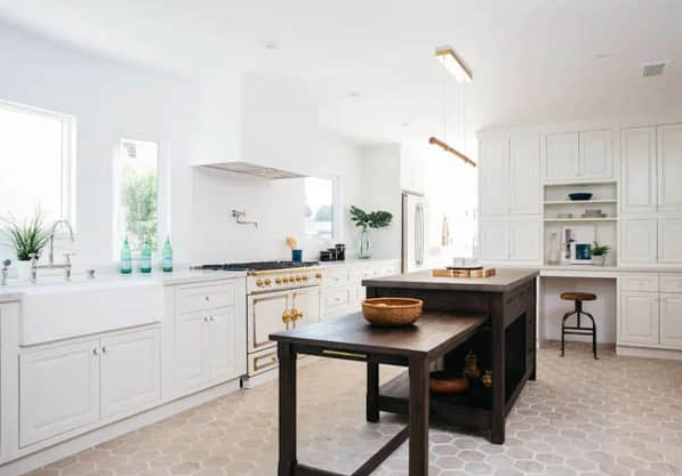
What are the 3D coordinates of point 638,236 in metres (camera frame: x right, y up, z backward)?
(3.23, 0.01, -5.52)

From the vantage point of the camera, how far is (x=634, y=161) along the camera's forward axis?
5.57 meters

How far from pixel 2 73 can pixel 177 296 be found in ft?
5.94

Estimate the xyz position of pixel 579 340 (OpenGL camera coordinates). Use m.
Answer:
(2.88, -1.24, -6.12)

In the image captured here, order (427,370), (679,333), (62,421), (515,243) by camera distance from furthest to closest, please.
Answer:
(515,243)
(679,333)
(62,421)
(427,370)

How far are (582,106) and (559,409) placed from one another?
3.20m

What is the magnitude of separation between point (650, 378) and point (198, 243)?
4177 millimetres

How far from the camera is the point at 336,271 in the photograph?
18.5 ft

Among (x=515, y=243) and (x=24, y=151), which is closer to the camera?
(x=24, y=151)

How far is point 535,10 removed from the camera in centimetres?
308

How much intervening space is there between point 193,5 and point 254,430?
8.60 feet

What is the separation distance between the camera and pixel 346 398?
3846mm

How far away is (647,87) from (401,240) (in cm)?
366

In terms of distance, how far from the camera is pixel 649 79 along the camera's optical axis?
4.39 metres

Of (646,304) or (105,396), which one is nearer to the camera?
(105,396)

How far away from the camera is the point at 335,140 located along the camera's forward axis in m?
6.84

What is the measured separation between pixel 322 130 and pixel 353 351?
474 cm

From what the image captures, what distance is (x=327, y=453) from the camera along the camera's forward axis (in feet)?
9.46

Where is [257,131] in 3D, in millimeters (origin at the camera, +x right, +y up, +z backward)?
(-723, 921, -4395)

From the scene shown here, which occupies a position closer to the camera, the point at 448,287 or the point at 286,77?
the point at 448,287

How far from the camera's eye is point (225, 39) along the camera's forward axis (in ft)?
11.5

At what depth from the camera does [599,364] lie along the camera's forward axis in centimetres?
497

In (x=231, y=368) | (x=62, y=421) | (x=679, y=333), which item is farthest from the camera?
(x=679, y=333)
